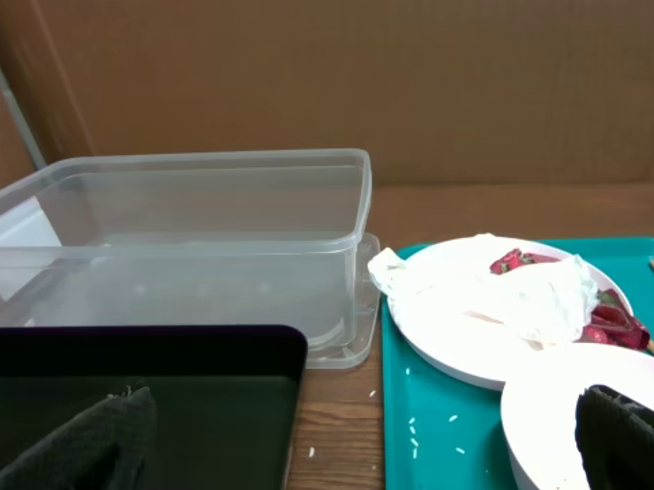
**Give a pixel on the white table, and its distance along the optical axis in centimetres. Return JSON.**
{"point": null, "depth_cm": null}

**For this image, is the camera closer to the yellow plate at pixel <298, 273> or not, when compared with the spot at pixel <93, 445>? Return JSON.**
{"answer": null}

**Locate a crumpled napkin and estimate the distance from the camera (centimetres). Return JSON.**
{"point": [510, 300], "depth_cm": 33}

